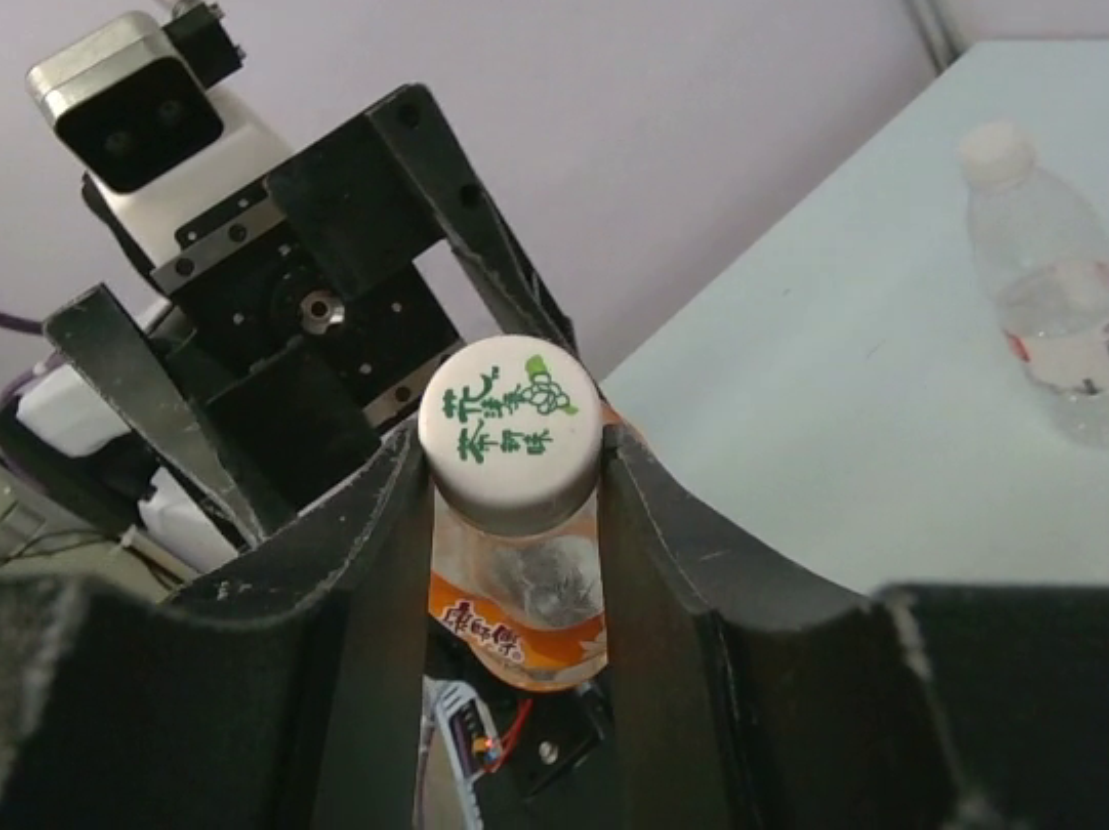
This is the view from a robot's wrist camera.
(1) If the white cap located at <509, 421> rolls and bumps the bottle located at <1046, 265>, does the bottle located at <1046, 265> get pushed left or right as the camera sees it?
Solution: right
(2) A snug case is made for the white cap located at <509, 421> and another for the bottle located at <1046, 265>. Which case should the gripper reach for to store the bottle located at <1046, 265>, the bigger box or the smaller box?
Solution: the bigger box
(3) If depth is the z coordinate along the optical axis, pointing away from the lens, is the depth of the white cap located at <509, 421> lower than that of the bottle located at <1046, 265>?
Solution: yes
(4) If the image were displayed upside down on a monitor, which of the bottle located at <1046, 265> or the white cap located at <509, 421> would a viewer see further up the screen?
Solution: the white cap
(5) The bottle located at <1046, 265> would vanish from the frame earliest under a pan in which direction, left or right?
Solution: left
(6) Moving straight from the camera at a steady speed, which of the bottle located at <1046, 265> or the white cap located at <509, 421> would be reached later?
Solution: the bottle
